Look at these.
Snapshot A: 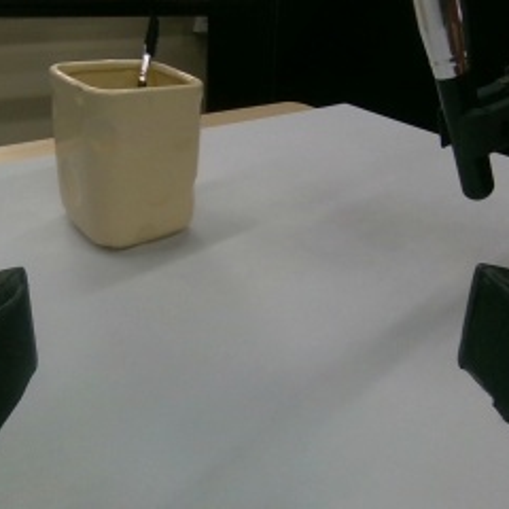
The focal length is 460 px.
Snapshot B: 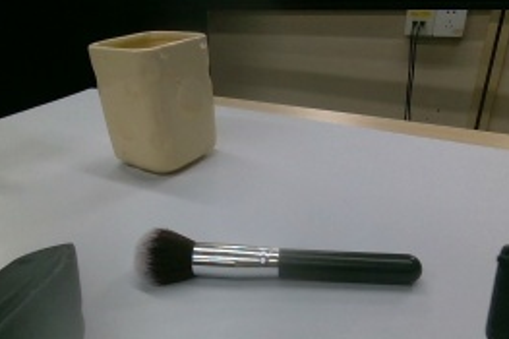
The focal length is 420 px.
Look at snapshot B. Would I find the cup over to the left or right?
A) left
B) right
A
